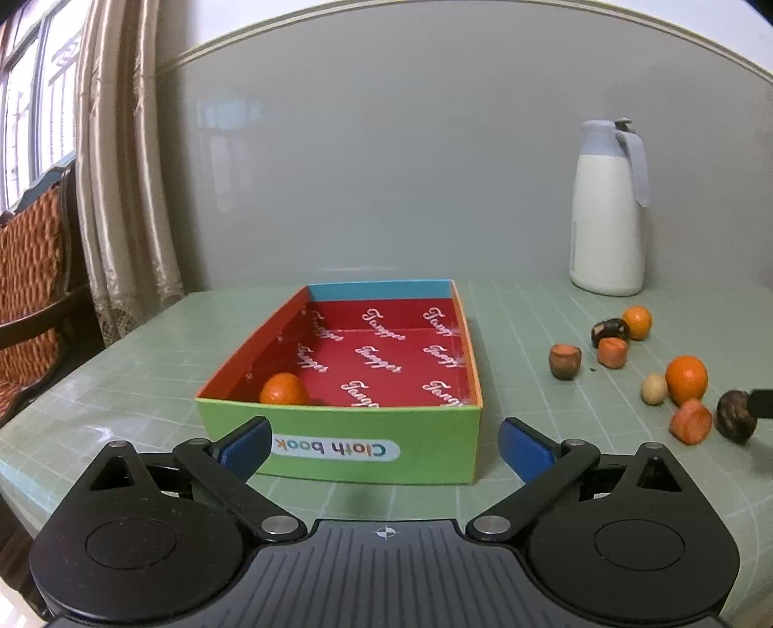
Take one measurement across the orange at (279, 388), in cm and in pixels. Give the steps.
Physical size ≈ 3.1 cm
Endpoints: (262, 388), (305, 388)
Size in the image = 305 - 262 = 43 px
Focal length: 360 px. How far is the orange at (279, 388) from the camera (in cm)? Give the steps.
Depth = focal length * physical size / size in the image = 360 * 3.1 / 43 = 26.0 cm
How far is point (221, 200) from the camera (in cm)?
62.8
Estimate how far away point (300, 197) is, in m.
0.60
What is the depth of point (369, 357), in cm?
34.6
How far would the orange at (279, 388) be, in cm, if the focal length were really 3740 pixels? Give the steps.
Depth = focal length * physical size / size in the image = 3740 * 3.1 / 43 = 269.6 cm
